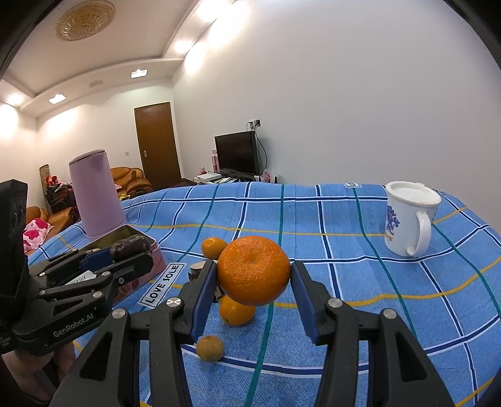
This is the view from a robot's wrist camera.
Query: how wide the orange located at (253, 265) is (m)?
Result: 0.044 metres
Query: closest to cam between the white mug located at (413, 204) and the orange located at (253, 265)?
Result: The orange
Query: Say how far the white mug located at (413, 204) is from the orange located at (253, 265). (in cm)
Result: 23.5 centimetres
